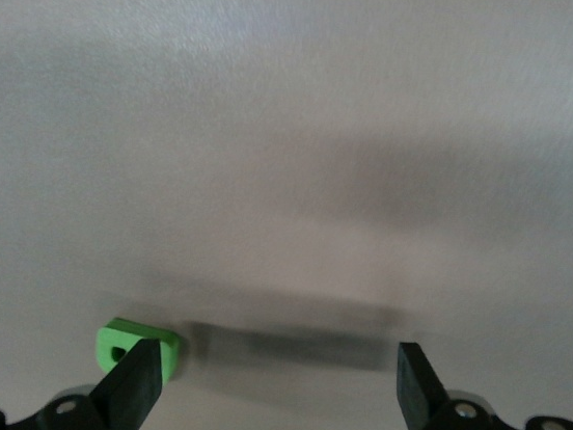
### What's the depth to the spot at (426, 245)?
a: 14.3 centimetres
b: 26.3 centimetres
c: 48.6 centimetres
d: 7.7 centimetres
a: 14.3 centimetres

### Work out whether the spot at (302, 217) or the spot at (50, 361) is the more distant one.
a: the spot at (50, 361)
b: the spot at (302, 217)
a: the spot at (50, 361)

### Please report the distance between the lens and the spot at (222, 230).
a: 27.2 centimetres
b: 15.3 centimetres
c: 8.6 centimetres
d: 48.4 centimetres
b: 15.3 centimetres

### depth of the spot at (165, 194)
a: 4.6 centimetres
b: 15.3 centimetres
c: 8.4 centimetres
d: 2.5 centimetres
b: 15.3 centimetres

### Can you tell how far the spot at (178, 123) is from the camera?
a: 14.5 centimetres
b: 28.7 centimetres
a: 14.5 centimetres

